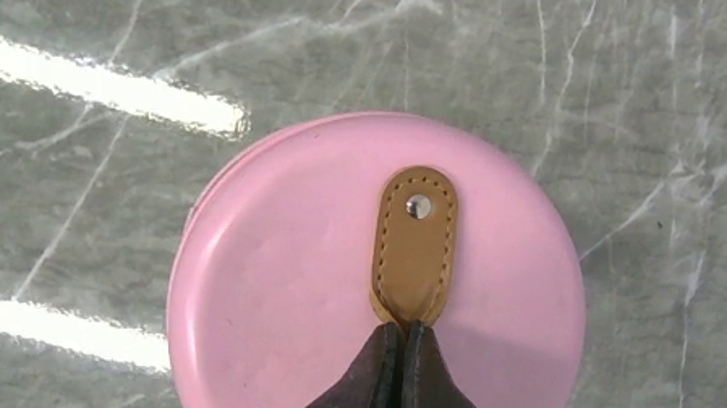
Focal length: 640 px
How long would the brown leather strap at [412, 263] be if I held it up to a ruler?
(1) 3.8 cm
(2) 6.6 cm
1
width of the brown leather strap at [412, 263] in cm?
1.8 cm
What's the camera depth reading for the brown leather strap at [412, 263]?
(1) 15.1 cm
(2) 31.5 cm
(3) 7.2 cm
1
